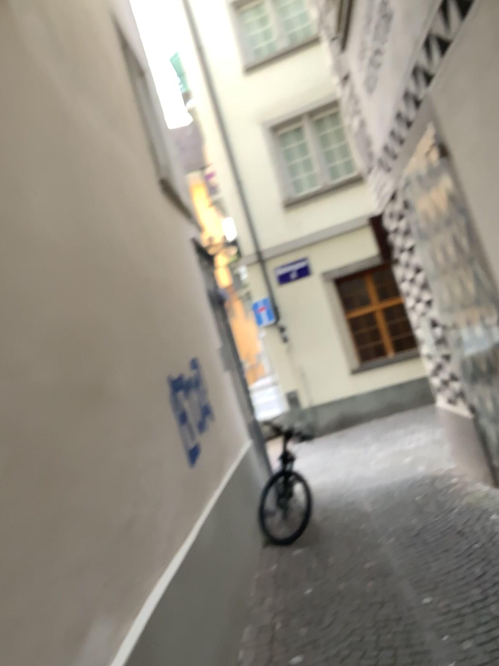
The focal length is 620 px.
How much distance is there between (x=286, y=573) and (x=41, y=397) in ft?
10.6

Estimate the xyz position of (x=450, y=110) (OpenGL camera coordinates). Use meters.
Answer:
(1.13, 1.25, -3.47)

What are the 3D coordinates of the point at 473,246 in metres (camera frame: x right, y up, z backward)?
(1.43, 0.55, -3.93)

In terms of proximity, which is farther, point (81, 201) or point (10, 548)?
point (81, 201)

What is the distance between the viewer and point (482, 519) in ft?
15.0

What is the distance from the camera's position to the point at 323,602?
3888mm

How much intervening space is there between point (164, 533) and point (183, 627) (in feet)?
1.44

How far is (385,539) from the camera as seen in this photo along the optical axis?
480 cm

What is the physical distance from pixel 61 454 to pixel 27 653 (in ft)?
2.13

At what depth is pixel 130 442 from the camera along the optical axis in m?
2.78

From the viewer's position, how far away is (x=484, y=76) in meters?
2.95

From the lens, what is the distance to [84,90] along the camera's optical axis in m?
4.21

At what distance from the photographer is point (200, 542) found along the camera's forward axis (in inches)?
135

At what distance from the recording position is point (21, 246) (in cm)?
216

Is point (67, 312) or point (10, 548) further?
point (67, 312)

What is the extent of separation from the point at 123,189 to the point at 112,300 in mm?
1551

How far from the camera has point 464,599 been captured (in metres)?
3.44

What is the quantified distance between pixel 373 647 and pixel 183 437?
170 cm

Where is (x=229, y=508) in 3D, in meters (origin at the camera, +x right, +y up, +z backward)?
(-0.16, -1.34, -4.70)

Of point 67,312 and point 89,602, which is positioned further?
point 67,312

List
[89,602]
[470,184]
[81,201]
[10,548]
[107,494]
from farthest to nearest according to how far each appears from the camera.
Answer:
[470,184] → [81,201] → [107,494] → [89,602] → [10,548]

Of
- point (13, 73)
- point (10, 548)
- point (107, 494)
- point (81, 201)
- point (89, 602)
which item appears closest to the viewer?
point (10, 548)

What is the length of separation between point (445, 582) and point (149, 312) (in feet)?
8.18
